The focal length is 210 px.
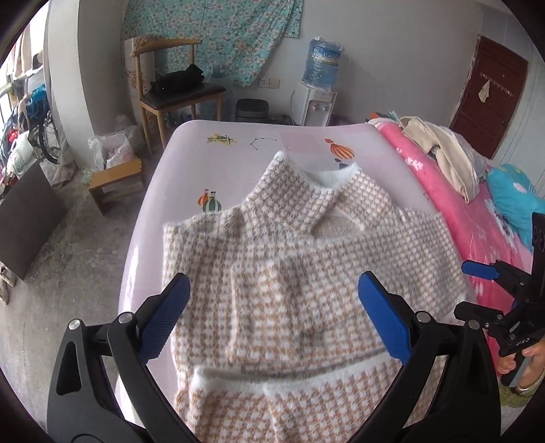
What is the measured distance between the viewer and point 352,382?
0.154m

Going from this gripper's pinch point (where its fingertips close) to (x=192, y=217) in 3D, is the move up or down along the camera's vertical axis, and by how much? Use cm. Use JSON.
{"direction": "up", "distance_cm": 3.4}

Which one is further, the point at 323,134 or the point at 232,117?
the point at 232,117

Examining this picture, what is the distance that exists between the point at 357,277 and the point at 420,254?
139 millimetres

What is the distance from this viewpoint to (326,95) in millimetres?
1360

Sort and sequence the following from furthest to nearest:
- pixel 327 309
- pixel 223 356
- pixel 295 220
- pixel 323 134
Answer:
pixel 323 134, pixel 295 220, pixel 327 309, pixel 223 356

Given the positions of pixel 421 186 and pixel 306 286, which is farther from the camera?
pixel 421 186

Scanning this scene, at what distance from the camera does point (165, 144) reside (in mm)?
915

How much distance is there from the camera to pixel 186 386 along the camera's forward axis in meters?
0.139

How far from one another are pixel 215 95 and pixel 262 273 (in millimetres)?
1011

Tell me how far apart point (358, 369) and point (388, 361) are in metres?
0.039

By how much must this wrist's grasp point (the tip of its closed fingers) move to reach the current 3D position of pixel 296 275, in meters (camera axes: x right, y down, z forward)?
(0.026, 0.032, 0.102)

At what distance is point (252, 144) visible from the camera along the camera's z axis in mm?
453

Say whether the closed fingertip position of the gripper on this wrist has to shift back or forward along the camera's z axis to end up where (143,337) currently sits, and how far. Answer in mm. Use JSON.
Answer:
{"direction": "back", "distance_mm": 73}

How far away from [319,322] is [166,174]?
35.6 cm

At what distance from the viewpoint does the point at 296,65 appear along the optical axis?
134.2cm

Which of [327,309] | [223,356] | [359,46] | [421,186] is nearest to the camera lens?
[223,356]

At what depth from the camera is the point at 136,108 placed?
1113 mm

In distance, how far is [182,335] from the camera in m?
0.174

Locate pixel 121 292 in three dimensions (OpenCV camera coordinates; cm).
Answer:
(-21.4, 10.7, 22.3)

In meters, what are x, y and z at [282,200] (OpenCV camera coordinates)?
(0.014, -0.024, 0.311)

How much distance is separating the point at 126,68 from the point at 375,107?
2.140 metres

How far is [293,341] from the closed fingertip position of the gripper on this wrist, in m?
0.102

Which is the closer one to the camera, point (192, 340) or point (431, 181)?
point (192, 340)

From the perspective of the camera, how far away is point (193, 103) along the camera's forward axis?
861 mm

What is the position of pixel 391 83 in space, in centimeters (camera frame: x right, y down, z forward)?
(111.7, -127.3, 145.4)

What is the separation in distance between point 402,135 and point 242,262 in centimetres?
60.9
